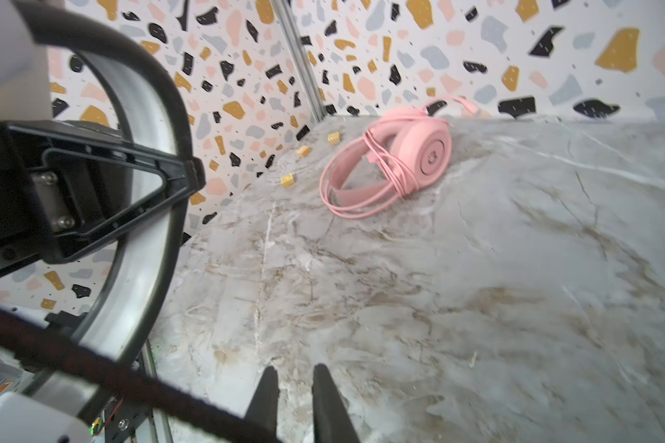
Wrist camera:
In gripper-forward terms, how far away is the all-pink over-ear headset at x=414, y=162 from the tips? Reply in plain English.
It's 33.0 centimeters.
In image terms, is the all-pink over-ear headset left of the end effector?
No.
